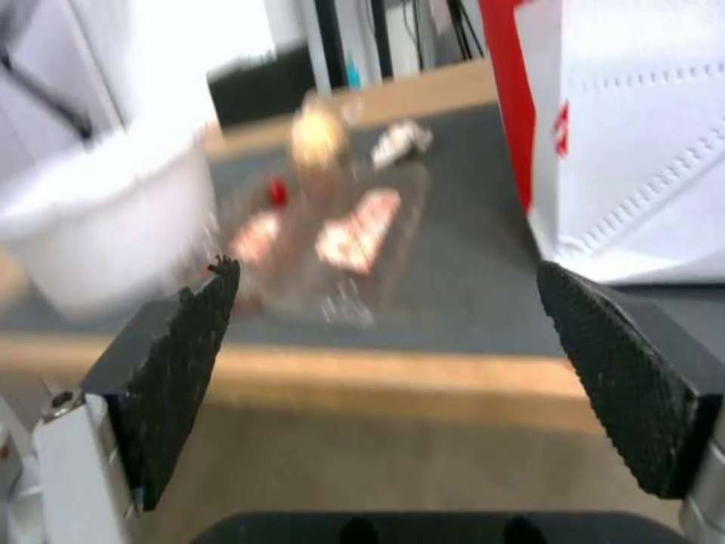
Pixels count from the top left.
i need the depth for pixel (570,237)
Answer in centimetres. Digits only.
22.8
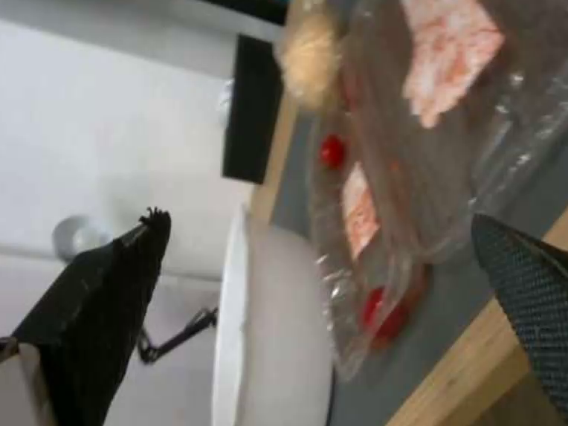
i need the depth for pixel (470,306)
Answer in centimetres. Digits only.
19.0
